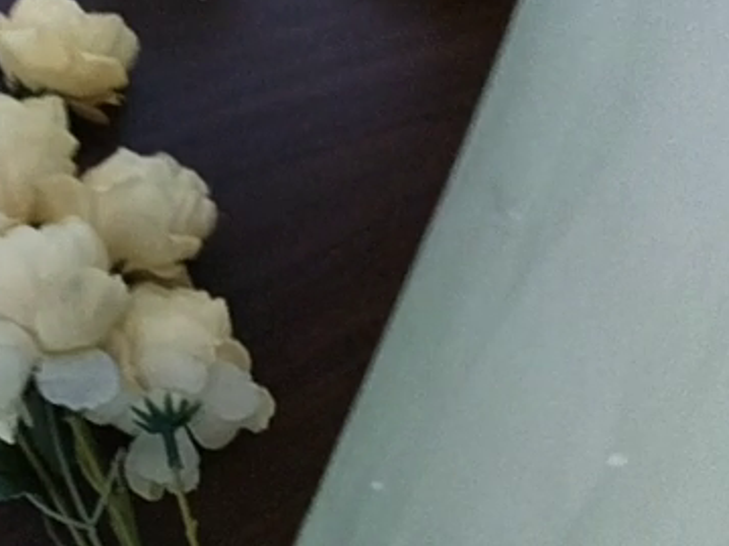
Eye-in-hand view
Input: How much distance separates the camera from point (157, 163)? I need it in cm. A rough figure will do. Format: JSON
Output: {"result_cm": 20}
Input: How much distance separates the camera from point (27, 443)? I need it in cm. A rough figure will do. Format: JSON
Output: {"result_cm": 19}
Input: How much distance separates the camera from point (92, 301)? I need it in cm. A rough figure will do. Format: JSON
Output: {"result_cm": 16}
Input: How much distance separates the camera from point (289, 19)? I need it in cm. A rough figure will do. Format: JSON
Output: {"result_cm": 28}
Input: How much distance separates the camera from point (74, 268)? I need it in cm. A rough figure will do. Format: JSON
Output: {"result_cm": 16}
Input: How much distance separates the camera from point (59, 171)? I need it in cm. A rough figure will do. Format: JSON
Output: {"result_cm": 19}
